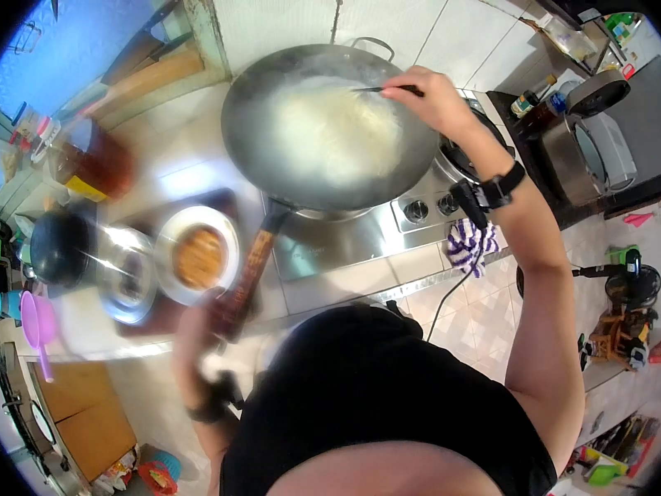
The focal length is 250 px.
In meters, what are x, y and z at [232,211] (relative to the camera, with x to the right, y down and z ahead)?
(-0.210, -0.079, 0.512)

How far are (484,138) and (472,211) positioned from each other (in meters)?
0.101

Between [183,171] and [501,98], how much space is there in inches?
43.83

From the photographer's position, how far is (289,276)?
51.8 centimetres

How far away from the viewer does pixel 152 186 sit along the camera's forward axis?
50.4 centimetres

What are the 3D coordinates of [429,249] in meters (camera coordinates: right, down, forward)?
(0.231, 0.004, 0.561)

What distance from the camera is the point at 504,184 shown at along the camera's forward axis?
9.11 inches

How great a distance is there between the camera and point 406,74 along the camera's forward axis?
254 mm

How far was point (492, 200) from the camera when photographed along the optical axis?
259 mm

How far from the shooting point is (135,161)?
49.8 cm

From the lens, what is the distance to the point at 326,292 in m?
0.514

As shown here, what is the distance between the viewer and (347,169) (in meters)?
0.435

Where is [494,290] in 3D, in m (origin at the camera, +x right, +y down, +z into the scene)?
(1.098, 0.286, 1.417)

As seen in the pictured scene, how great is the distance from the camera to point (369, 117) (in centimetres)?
45.6

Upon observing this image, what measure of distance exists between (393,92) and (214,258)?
431 millimetres

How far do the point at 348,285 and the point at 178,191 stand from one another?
1.490ft

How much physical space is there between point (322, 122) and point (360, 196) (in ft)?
0.660
